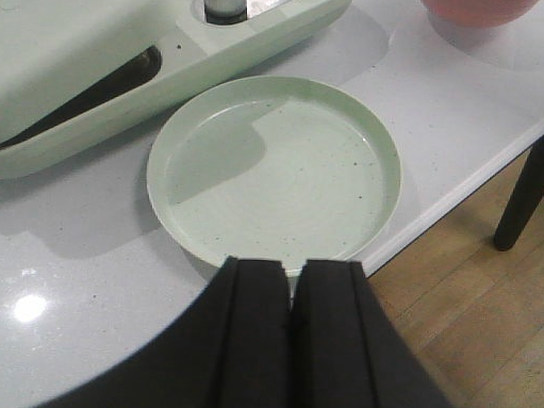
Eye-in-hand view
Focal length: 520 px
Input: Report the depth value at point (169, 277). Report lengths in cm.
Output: 35.3
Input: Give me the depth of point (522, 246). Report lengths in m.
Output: 1.239
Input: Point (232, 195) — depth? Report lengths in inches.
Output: 15.1
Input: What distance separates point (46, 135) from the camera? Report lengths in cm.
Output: 34.7
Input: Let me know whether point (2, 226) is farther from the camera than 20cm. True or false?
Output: true
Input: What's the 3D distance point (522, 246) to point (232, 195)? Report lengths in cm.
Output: 106.7
